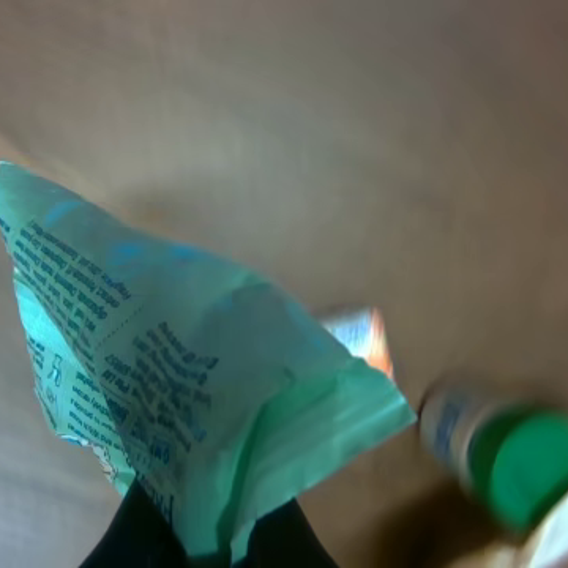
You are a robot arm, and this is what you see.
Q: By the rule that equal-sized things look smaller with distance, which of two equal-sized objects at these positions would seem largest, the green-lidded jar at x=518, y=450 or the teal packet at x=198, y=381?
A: the teal packet
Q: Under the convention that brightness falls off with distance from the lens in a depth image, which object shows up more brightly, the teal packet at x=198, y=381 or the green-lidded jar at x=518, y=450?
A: the teal packet
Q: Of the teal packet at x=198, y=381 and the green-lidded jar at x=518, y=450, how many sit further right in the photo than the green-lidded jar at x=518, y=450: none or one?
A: none
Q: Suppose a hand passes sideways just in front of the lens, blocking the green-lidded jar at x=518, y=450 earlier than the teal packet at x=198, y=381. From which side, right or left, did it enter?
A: right
